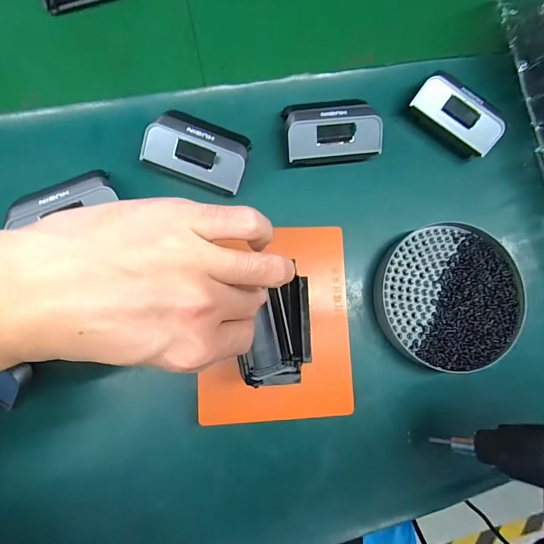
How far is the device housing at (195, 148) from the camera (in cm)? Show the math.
Opposite edges: (145, 130), (245, 168)
Actual size: about 8.2 cm
Size in the image = sqrt((245 - 145)^2 + (168 - 130)^2) = 107 px
Focal length: about 360 px
Depth = focal length * actual size / size in the image = 360 * 8.2 / 107 = 27.6 cm
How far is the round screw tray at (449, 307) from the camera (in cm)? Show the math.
Opposite edges: (373, 301), (526, 301)
Actual size: about 12.2 cm
Size in the image = 526 - 373 = 153 px
Depth = focal length * actual size / size in the image = 360 * 12.2 / 153 = 28.7 cm
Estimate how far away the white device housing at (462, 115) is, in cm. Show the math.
Opposite edges: (420, 87), (497, 142)
Actual size: about 7.9 cm
Size in the image = sqrt((497 - 420)^2 + (142 - 87)^2) = 95 px
Depth = focal length * actual size / size in the image = 360 * 7.9 / 95 = 29.9 cm
